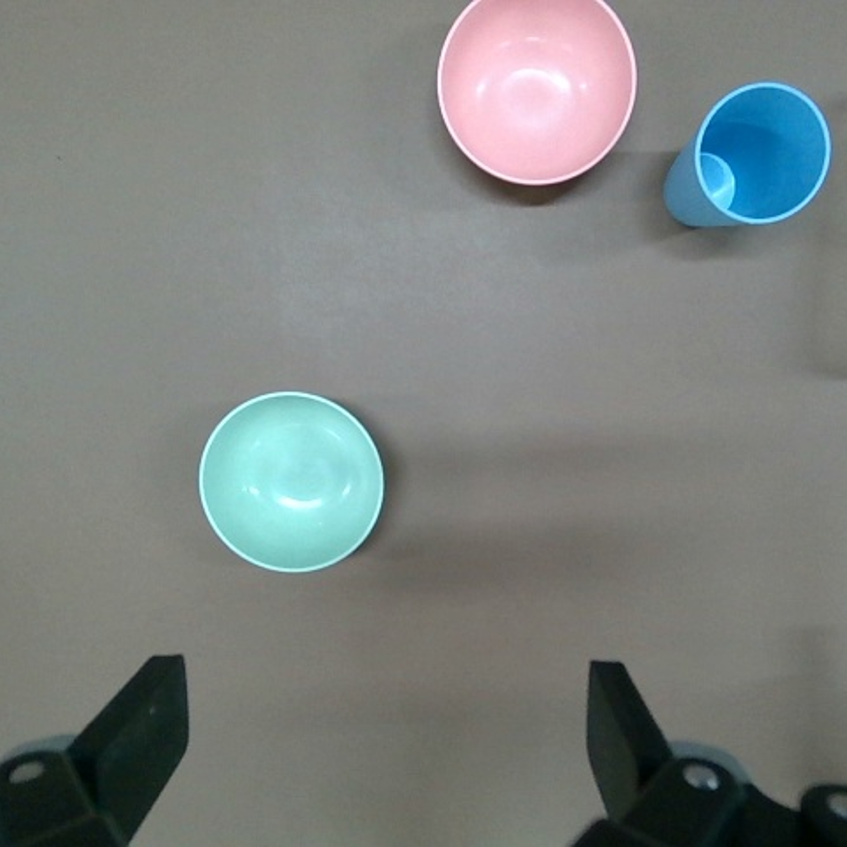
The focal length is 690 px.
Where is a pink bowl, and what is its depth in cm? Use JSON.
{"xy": [537, 74], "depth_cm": 49.5}
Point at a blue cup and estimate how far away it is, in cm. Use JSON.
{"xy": [754, 166], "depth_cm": 48.6}
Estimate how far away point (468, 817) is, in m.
0.589
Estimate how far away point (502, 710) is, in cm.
57.6
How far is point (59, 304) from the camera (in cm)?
53.6
